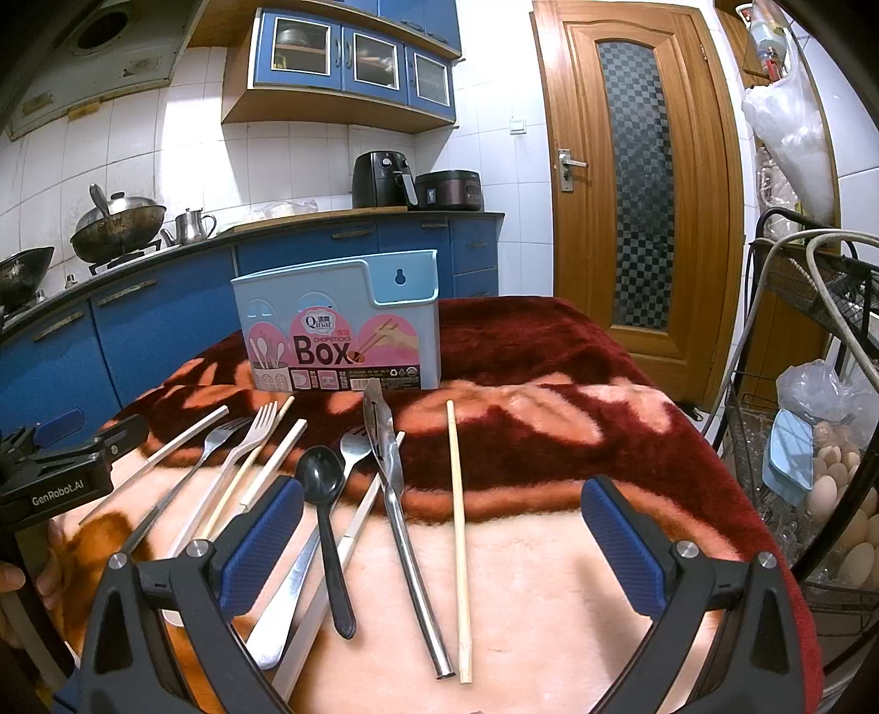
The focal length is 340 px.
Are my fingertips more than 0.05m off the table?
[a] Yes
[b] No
b
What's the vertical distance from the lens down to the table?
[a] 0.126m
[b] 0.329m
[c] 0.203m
a
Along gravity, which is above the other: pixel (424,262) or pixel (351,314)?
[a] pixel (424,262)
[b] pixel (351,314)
a
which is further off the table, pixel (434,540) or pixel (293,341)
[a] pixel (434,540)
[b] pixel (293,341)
b
